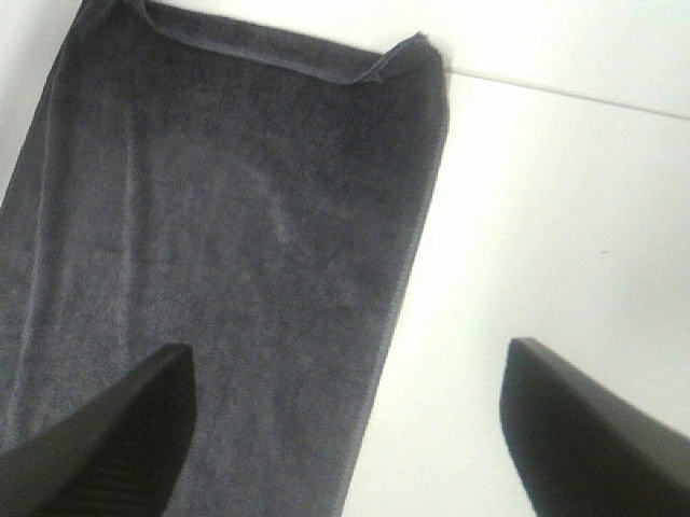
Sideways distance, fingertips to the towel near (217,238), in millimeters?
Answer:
85 mm left.
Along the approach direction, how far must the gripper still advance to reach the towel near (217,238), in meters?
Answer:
0.255 m.
